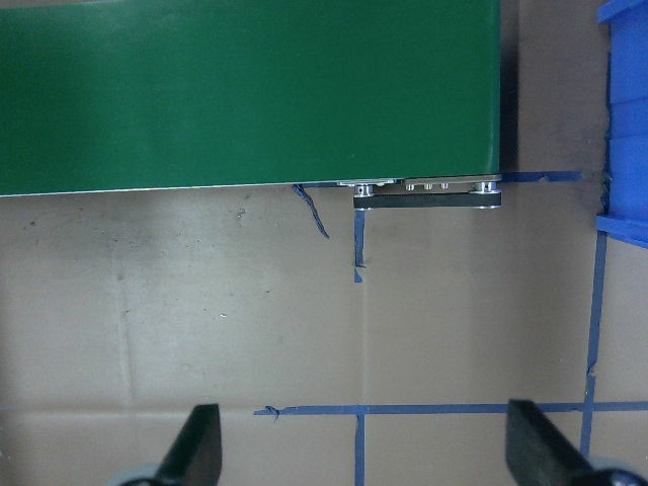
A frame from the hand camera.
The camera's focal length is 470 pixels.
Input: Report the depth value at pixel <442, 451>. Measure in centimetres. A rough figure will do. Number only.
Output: 50
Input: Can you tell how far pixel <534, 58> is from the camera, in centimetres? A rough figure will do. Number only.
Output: 44
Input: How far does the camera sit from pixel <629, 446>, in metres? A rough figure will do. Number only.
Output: 0.49
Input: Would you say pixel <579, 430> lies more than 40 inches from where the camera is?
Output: No.
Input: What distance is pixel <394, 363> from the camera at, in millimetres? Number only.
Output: 486
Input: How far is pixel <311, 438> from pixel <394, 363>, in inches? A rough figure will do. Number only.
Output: 5
